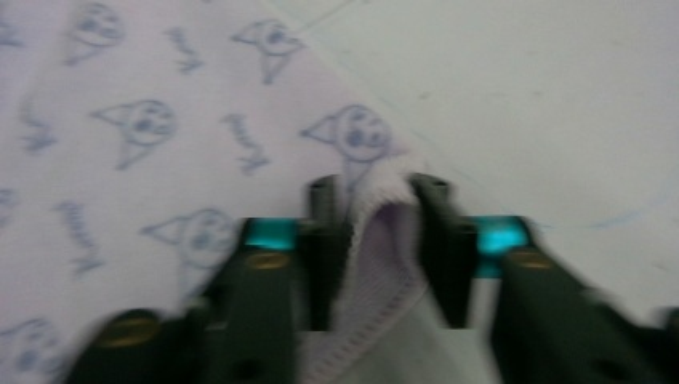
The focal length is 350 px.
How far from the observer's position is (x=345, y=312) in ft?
0.287

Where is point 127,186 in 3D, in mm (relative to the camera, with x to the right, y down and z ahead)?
(-68, -2, 111)

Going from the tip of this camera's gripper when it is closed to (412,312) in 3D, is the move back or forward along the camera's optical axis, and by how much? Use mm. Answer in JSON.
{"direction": "back", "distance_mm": 27}

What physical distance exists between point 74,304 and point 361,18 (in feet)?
0.462

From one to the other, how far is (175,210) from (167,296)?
0.025m

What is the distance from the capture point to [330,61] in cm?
13.1

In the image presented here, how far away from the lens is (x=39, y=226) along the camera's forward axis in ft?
0.347

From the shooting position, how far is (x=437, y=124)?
0.123m

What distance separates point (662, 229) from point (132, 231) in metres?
0.158

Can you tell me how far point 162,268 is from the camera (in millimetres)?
98

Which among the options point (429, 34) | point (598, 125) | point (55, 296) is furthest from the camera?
point (429, 34)

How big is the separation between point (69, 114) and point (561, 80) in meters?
0.181

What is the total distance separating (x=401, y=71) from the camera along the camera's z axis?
0.133m

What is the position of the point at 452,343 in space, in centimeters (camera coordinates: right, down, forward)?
(2.8, 3.7, 8.5)

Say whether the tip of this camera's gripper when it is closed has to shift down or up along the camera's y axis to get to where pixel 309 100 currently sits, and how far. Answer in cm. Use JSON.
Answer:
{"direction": "up", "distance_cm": 3.7}

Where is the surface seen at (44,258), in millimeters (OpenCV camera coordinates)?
(-85, 19, 100)

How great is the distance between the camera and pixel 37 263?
9.9cm

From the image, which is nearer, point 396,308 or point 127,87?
point 396,308

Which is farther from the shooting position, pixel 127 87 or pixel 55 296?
pixel 127 87

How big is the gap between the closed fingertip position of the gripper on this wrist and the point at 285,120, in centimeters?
4.0

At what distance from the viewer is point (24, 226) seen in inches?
4.17

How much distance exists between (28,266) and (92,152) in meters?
0.041

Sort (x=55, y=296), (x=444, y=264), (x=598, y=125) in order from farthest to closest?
(x=598, y=125)
(x=55, y=296)
(x=444, y=264)

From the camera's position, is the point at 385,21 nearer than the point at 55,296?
No

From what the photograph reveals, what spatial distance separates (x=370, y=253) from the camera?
0.301 feet

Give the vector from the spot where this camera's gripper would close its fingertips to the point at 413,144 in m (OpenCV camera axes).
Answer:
(0.016, -0.022, 0.001)

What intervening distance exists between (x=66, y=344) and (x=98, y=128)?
0.072 metres
